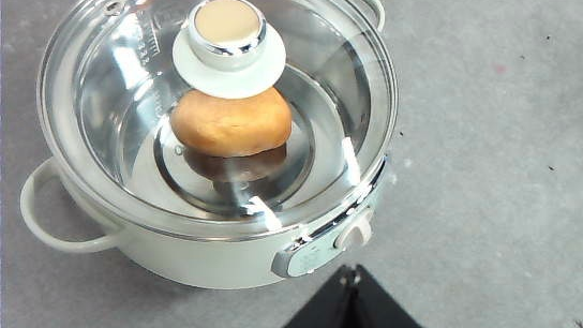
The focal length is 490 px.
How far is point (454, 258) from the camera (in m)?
0.461
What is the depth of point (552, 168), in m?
0.520
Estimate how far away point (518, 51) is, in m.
0.581
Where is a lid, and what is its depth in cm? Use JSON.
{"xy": [144, 40], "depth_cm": 38.5}
